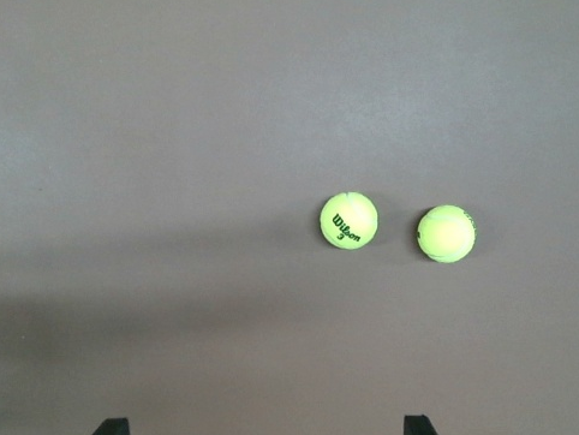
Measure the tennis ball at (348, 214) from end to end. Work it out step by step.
Actual span ≈ 6.5 cm
Edge pixels: (348, 192), (348, 249)
Apparent span = 249 − 192 = 57 px
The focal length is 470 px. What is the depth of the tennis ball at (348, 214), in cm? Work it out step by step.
Distance from the camera = focal length × actual span / apparent span = 470 × 6.5 / 57 = 53.6 cm
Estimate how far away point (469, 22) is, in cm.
53.7
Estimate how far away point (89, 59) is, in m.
0.556
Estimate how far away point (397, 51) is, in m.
0.545
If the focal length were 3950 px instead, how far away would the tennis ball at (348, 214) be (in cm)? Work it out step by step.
Distance from the camera = focal length × actual span / apparent span = 3950 × 6.5 / 57 = 450.4 cm
